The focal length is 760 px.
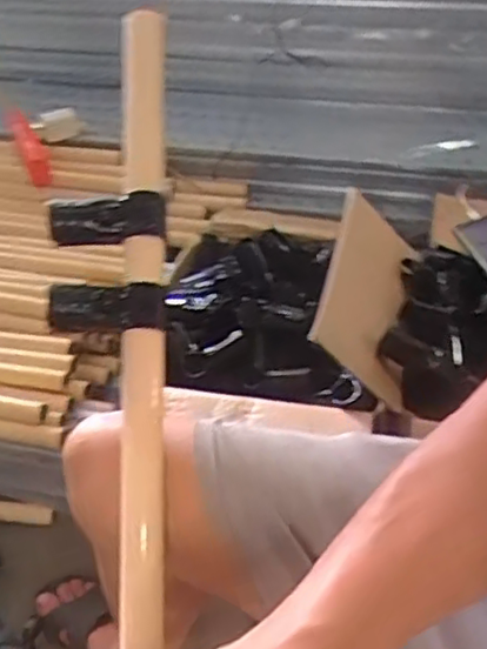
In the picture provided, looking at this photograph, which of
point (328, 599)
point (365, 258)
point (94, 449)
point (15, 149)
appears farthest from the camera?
point (15, 149)

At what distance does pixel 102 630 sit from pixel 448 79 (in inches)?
40.73

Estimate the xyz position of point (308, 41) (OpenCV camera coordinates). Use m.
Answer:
(0.112, -0.488, 1.362)

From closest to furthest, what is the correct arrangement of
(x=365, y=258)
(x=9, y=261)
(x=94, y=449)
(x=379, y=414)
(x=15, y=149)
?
(x=94, y=449) → (x=379, y=414) → (x=365, y=258) → (x=9, y=261) → (x=15, y=149)

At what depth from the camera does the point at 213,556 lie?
0.520 m

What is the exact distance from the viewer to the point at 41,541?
1009mm

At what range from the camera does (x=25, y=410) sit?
96.9 cm

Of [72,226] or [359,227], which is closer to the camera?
[72,226]

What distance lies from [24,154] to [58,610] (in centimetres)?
79.9

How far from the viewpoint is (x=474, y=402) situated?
0.412m

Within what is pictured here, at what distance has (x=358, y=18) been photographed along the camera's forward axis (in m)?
1.332

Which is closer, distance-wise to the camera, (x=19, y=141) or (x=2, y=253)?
(x=2, y=253)

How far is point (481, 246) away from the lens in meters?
0.960

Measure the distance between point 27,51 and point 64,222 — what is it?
104.8 centimetres

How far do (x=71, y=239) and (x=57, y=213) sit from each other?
0.021 meters

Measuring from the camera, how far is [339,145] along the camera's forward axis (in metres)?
1.363

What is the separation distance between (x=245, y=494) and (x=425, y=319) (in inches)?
18.69

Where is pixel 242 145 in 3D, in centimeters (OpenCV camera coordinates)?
(-0.2, -31.2, 135.9)

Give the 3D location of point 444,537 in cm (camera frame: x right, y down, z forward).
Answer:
(10.0, 10.6, 37.7)

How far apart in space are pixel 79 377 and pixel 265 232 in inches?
13.03

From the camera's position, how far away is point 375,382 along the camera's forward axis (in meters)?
0.836

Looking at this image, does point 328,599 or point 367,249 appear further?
point 367,249

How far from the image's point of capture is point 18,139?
1.375 meters
